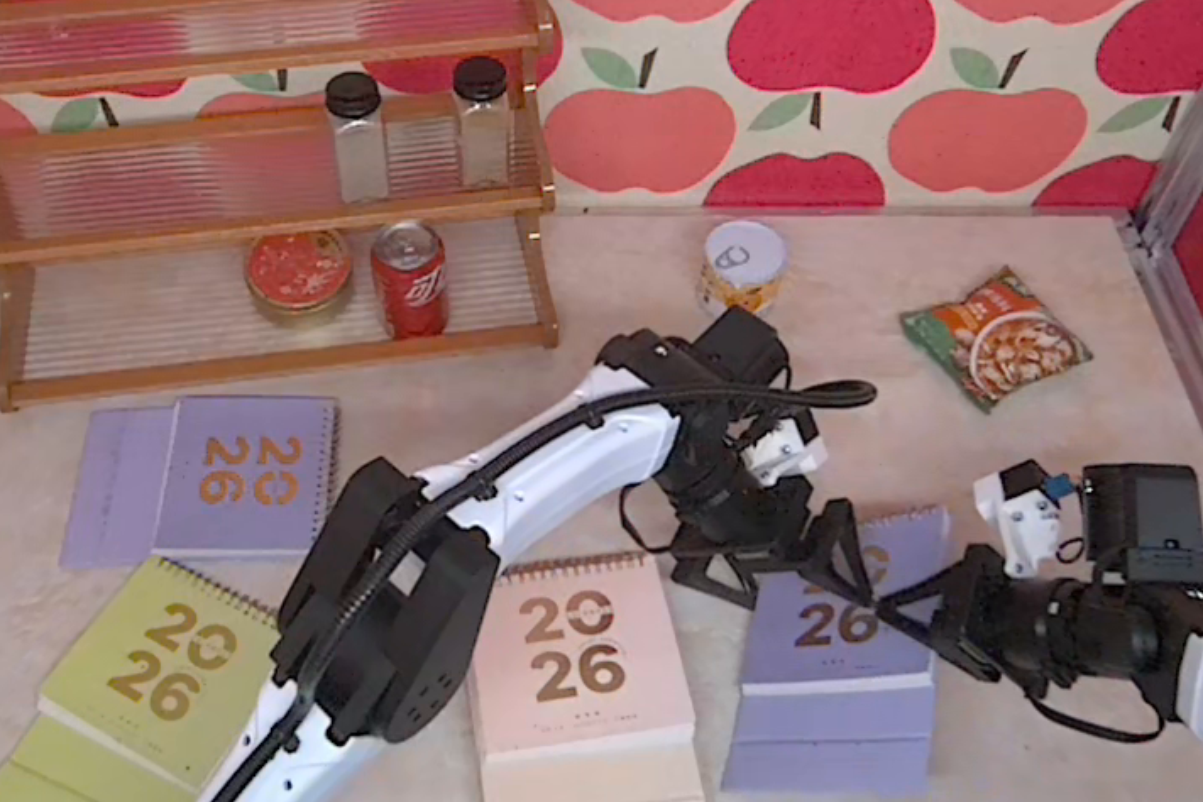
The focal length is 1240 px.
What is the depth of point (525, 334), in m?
1.11
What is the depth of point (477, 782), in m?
0.85
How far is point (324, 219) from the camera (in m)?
1.00
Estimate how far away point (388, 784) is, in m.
0.88
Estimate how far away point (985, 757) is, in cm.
89.0
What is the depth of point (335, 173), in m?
1.00
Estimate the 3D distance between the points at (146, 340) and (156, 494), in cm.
18.8
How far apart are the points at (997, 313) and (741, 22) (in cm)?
34.4
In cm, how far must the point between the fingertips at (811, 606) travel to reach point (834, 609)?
2.8
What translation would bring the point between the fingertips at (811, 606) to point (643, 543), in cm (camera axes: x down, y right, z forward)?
-6.0, -13.3, -7.8
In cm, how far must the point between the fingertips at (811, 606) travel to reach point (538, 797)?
24.5
